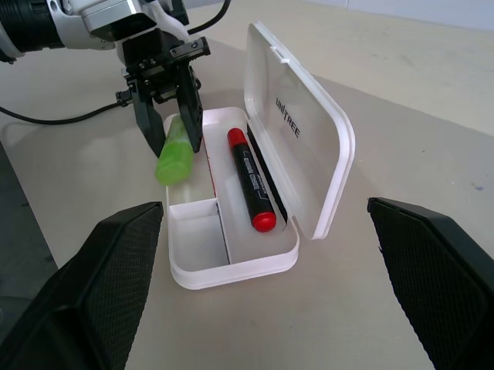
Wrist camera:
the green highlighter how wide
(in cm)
2.5 cm.
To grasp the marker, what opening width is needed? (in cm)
1.7 cm.
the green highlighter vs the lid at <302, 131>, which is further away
The green highlighter.
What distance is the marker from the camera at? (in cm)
21.5 cm.
